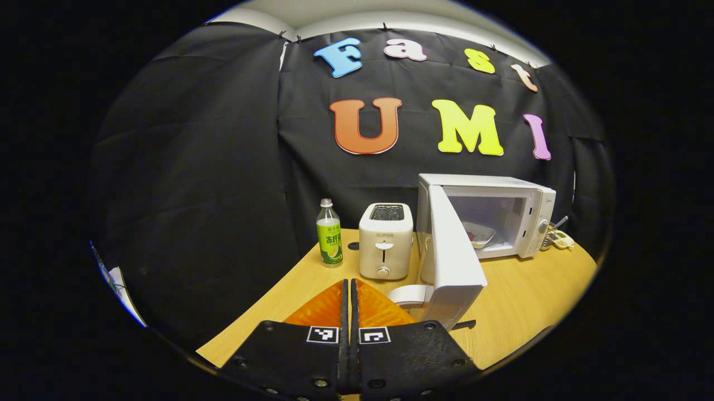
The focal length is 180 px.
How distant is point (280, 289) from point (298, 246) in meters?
0.478

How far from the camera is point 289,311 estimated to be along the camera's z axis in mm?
261

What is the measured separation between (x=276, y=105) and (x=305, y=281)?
0.767 metres

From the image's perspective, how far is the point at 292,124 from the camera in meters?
0.664

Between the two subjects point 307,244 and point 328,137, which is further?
point 307,244

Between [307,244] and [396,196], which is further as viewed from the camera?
[307,244]

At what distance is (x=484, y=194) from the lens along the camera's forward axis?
32.5 cm

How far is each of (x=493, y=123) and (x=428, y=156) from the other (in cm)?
41.1

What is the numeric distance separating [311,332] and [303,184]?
725 mm

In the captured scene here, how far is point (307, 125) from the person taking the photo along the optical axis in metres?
0.668

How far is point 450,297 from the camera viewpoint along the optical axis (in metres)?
0.088

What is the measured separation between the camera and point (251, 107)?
0.521 meters

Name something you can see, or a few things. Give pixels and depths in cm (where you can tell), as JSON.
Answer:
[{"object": "toaster", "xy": [385, 240], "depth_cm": 34.3}, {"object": "tabletop", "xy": [519, 301]}, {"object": "bottle", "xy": [329, 234], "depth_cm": 40.1}, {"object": "microwave oven", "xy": [491, 214]}]

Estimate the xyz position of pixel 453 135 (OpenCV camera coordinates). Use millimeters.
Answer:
(411, -325, 626)

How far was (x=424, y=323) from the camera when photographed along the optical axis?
0.065 m

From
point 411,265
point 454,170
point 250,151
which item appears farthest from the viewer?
point 454,170

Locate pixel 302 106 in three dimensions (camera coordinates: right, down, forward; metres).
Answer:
(-0.239, -0.486, 0.653)

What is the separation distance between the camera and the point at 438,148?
64.9 cm
